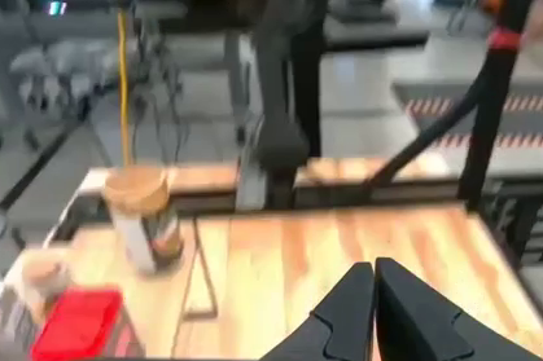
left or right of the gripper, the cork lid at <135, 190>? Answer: Left.
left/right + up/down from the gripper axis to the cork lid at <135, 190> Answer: Move 208 mm to the left and 68 mm down.
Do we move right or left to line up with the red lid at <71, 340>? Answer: I'm going with left.
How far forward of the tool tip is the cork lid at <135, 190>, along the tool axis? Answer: It's 295 mm.
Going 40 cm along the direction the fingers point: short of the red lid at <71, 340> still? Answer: No
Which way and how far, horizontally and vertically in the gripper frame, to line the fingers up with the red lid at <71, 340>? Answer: Aligning the claw with the red lid at <71, 340> in the gripper's own frame takes 198 mm to the left and 133 mm down.
